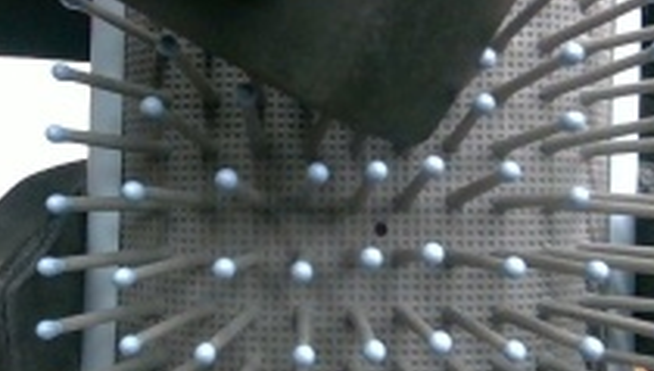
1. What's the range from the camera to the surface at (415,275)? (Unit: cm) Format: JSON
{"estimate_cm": 8.2}
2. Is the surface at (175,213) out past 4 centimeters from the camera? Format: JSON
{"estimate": true}
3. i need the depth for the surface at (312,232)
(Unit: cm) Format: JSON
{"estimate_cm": 8.1}
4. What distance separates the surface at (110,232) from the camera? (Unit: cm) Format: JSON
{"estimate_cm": 7.6}
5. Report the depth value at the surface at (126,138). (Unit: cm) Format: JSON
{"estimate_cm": 7.5}
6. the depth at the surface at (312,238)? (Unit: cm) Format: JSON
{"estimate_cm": 8.1}
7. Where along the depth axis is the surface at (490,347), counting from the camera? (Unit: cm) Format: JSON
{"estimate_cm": 8.1}
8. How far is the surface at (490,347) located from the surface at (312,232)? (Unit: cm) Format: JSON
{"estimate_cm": 2.5}
